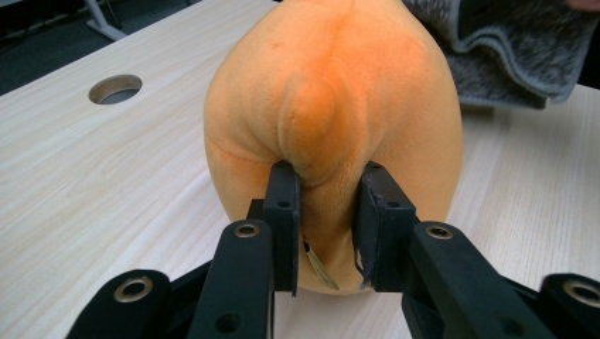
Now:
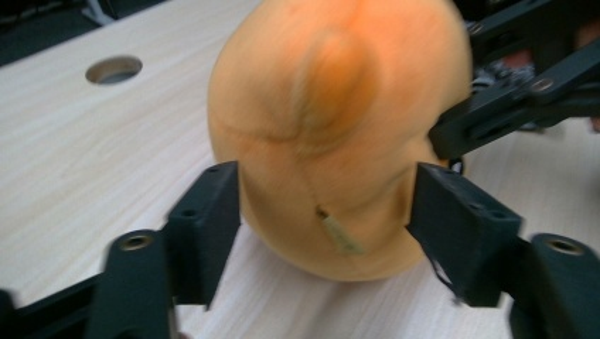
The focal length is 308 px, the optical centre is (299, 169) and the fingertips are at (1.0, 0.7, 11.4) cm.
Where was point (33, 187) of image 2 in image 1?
[42, 207]
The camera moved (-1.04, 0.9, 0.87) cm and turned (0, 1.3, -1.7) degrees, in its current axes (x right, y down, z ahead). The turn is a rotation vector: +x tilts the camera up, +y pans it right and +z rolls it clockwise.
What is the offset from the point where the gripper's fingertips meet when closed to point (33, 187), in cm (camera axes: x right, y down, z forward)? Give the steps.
Match in image 1: (42, 207)
Lens distortion: small
Without the rotation = (42, 207) rotated by (0, -1.3, 1.7) degrees = (29, 200)
Disparity in y = 200 - 187 = 13 px
Pixels from centre = 200 - 169 = 31 px
Depth = (focal length * move down - pixels from centre * move ahead) / disparity = (308 * 0.9 - 31 * 0.87) / 13 = (277.2 - 26.97) / 13 = 250.23 / 13 = 19.2 cm
Right of the camera ≈ -16.8 cm
Down from the camera ≈ 1.1 cm
From the fingertips = (right, down, depth) - fingertips = (-16.8, 1.1, 19.2) - (1.0, 0.7, 11.4) = (-17.8, 0.4, 7.8) cm
Between the fingers? no
